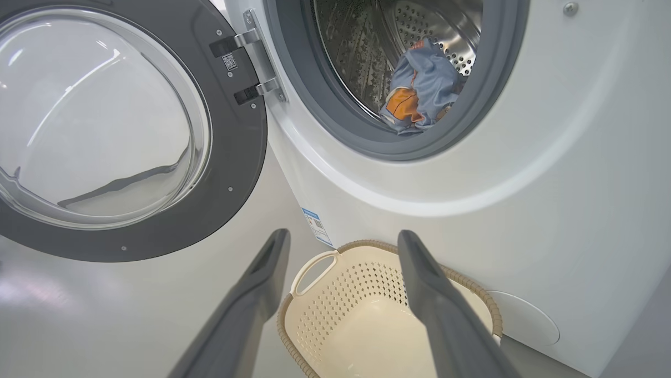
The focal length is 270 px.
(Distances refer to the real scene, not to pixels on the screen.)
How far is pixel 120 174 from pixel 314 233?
43.4cm

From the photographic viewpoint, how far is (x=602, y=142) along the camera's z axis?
196mm

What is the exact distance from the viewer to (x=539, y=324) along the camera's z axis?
33.3 cm

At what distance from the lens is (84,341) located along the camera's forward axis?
63.6 centimetres

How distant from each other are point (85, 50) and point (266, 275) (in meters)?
0.426

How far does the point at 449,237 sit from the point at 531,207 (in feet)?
0.388

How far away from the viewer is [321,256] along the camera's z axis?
47.5cm

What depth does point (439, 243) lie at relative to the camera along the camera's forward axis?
0.382 metres

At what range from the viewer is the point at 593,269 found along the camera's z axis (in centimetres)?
24.6

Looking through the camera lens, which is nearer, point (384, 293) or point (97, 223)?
point (97, 223)

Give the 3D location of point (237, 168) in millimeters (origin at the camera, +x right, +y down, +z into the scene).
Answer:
(-173, -36, 483)

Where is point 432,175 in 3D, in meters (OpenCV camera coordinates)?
(0.122, -0.017, 0.351)

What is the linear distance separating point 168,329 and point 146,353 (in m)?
0.063

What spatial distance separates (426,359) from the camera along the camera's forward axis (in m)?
0.421

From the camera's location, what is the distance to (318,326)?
0.481 metres

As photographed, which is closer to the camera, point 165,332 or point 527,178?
point 527,178

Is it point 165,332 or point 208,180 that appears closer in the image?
point 208,180
